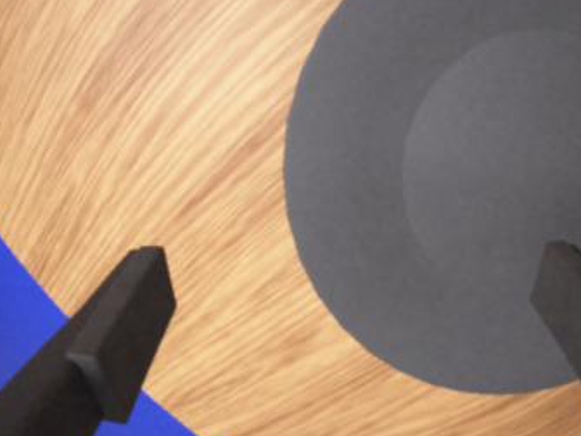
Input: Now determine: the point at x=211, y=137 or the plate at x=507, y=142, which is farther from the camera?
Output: point at x=211, y=137
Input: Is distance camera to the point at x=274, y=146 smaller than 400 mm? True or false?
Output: True.
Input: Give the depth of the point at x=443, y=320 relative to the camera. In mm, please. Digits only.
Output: 199
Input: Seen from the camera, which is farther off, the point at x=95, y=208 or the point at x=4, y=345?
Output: point at x=4, y=345
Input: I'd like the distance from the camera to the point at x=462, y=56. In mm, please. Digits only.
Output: 157
